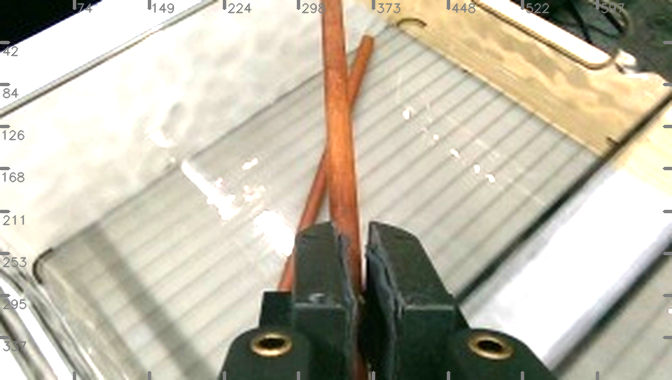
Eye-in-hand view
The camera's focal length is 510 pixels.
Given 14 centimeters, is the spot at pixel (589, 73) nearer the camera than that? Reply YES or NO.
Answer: NO
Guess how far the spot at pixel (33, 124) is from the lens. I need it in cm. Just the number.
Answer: 18.5
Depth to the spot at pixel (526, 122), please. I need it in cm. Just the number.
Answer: 27.1
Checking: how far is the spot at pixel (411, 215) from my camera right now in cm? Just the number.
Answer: 23.6
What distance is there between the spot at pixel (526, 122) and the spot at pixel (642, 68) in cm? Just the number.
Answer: 5.5
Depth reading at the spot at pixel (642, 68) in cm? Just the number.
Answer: 23.3
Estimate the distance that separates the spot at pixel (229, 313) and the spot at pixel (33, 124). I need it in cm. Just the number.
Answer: 10.5
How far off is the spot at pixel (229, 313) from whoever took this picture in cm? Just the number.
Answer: 20.7
